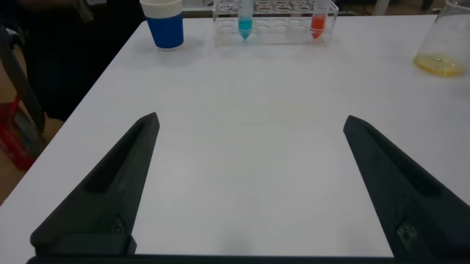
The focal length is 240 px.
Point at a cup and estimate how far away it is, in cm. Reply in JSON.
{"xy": [167, 17], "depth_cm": 42.9}
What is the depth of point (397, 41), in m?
0.502
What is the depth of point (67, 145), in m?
0.301
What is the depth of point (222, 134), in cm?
31.1
